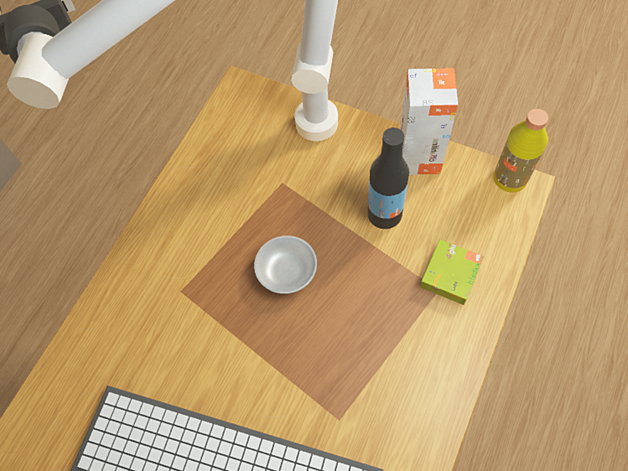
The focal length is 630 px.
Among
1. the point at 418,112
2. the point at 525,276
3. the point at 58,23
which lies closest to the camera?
the point at 58,23

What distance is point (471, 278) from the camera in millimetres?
990

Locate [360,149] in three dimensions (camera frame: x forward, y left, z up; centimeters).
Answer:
(113.8, -8.4, 15.6)

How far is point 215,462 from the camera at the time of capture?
899 millimetres

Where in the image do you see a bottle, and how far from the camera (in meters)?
[521, 152], 0.978 meters

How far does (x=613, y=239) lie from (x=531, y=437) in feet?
2.22

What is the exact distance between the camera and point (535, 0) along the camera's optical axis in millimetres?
2386

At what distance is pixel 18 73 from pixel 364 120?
0.62 m

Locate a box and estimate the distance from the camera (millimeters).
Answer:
(428,118), 960 millimeters

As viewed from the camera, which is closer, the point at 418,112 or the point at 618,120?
the point at 418,112

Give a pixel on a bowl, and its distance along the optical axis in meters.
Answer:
(285, 264), 1.042 meters

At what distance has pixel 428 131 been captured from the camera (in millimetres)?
990

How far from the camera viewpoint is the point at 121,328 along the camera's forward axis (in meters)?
1.01

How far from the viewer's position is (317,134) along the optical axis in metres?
1.13

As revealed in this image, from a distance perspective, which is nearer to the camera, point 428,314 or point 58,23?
point 58,23

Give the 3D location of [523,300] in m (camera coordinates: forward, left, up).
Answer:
(1.874, -0.627, -0.194)

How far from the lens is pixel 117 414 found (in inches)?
36.84

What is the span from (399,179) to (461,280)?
19.5 cm

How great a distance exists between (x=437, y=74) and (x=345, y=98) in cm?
130.0

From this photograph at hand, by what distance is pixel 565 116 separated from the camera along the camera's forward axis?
2.15 metres
